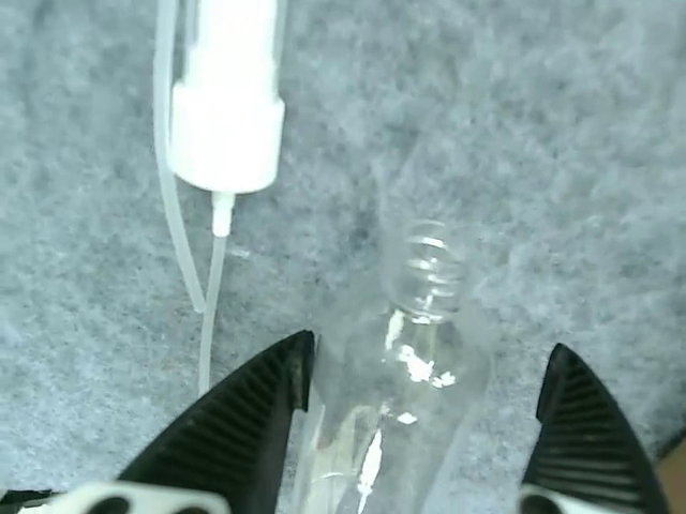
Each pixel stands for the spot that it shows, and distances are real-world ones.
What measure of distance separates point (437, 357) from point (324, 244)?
0.04 meters

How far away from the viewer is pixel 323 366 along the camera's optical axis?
140mm

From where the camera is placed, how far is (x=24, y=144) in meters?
0.12

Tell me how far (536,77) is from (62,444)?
0.670 ft

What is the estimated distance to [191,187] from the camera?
0.12 meters

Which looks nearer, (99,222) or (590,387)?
(590,387)

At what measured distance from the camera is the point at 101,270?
140 millimetres

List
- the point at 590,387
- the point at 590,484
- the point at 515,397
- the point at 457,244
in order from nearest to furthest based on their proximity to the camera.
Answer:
the point at 590,484 → the point at 590,387 → the point at 457,244 → the point at 515,397

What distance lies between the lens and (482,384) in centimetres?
14.4

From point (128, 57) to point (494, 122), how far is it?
8.2cm

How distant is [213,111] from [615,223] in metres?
0.09

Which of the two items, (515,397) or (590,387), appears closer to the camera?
(590,387)

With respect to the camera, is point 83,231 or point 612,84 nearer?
point 612,84

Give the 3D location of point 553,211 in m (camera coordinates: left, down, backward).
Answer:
(-0.047, -0.011, -0.114)

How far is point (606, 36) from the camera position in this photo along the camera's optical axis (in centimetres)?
9.5

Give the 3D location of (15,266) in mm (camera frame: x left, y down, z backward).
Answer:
(100, 2, -142)

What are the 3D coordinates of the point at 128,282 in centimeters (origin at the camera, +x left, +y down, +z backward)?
(6.6, 0.7, -14.1)

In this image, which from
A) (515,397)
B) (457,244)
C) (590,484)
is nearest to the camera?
(590,484)

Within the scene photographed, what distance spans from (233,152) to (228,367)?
0.08m

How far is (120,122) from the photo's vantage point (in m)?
0.12

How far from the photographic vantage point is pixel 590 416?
91mm

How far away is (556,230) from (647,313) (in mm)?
36

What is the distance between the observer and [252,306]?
14.0cm
